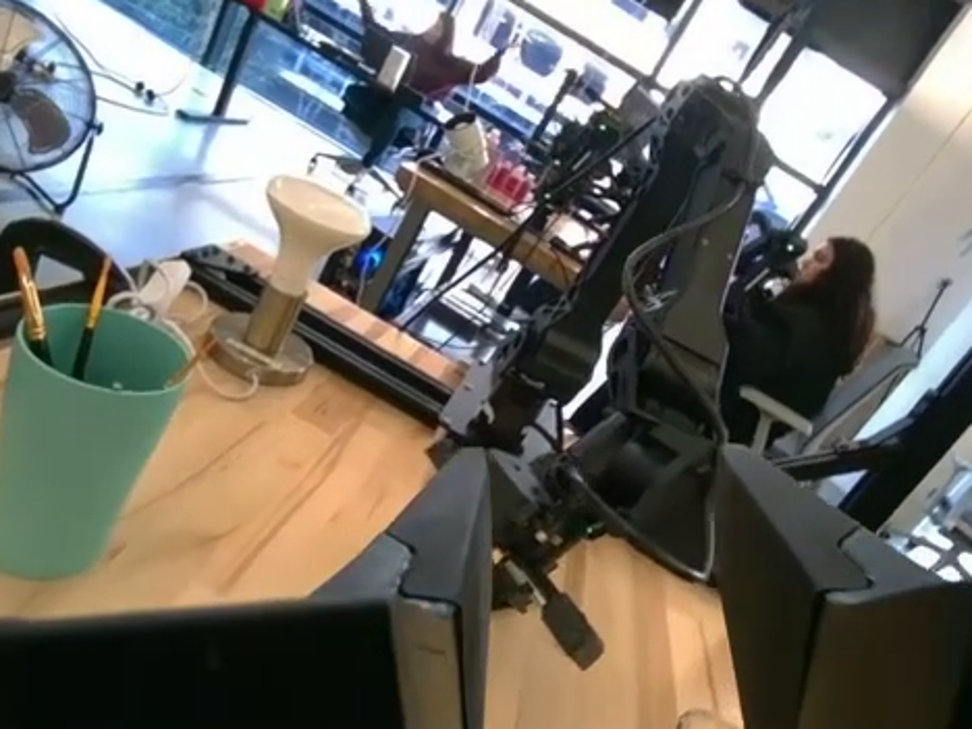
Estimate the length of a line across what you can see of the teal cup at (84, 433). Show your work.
True span ≈ 14.4 cm
Edges: (57, 575), (108, 310)
Span in the image = √((108 − 57)² + (575 − 310)²) = 270 px
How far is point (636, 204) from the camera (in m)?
0.583
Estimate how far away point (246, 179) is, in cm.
371.1
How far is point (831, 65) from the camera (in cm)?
416.4
